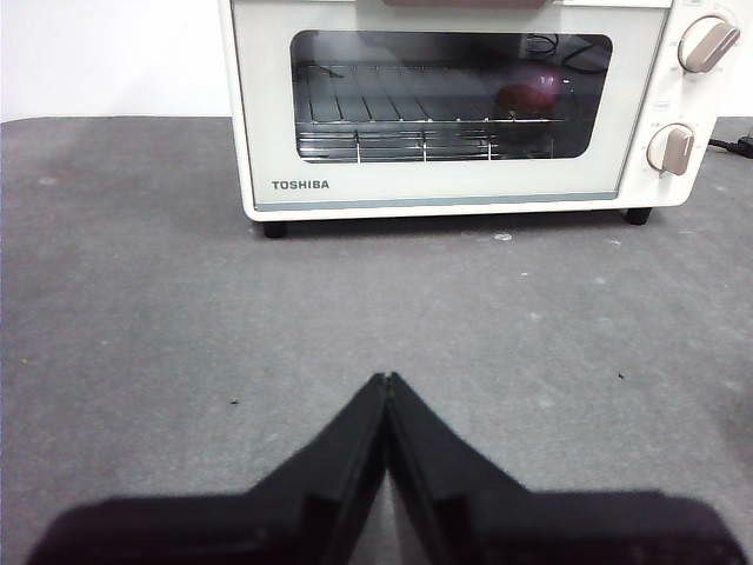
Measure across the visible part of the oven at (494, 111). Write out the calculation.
Real size: about 35.0 cm
Opposite edges: (233, 111), (714, 111)
Size in pixels = 714 - 233 = 481 px
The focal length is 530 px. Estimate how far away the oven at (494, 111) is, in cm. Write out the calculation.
Distance = focal length * real size / size in pixels = 530 * 35.0 / 481 = 38.6 cm
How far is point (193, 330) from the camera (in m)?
0.334
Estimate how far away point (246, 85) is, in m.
0.347
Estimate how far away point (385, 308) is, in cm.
36.0
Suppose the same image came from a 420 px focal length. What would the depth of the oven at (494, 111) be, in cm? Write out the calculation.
Distance = focal length * real size / size in pixels = 420 * 35.0 / 481 = 30.6 cm
